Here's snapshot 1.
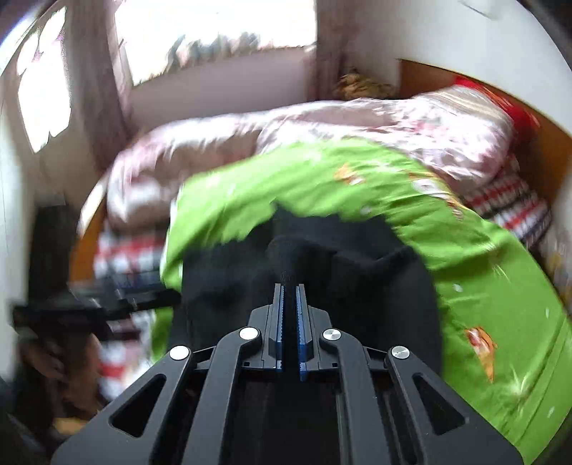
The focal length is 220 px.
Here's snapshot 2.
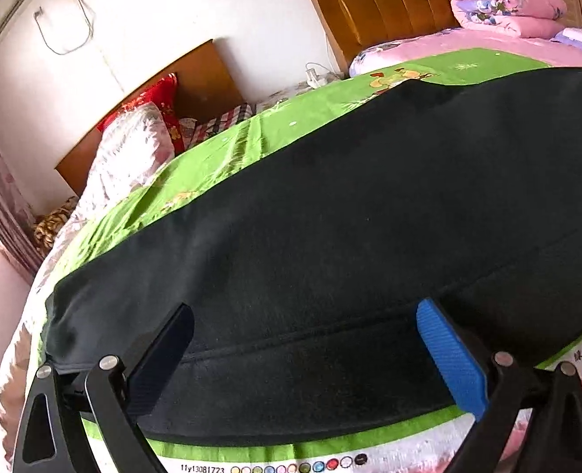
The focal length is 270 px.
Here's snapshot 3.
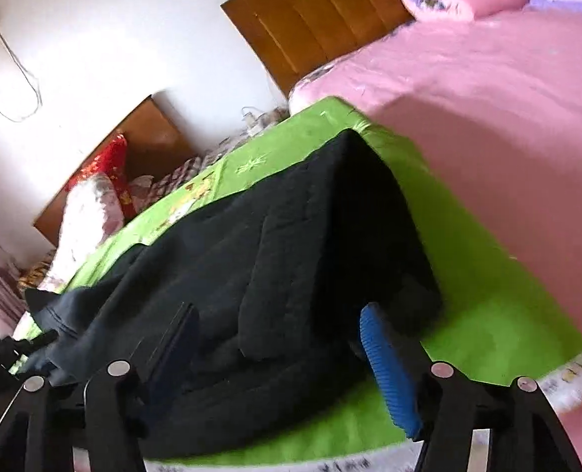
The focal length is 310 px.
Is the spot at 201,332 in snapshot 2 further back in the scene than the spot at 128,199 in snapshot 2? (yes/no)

no

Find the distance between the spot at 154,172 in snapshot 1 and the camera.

The depth is 60.0 centimetres.

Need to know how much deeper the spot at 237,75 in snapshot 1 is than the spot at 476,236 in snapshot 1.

Close to 124.7 centimetres.

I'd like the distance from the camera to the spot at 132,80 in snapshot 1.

111.5 centimetres, roughly.

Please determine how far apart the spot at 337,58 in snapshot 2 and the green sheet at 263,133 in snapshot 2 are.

About 128.9 centimetres.

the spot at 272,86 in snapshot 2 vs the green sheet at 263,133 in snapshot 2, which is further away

Looks like the spot at 272,86 in snapshot 2.

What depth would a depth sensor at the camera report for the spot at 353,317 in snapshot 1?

That's 15.8 centimetres.

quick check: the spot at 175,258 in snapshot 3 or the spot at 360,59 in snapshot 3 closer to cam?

The spot at 175,258 in snapshot 3 is closer to the camera.

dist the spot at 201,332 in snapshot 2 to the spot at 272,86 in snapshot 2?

They're about 160.1 centimetres apart.

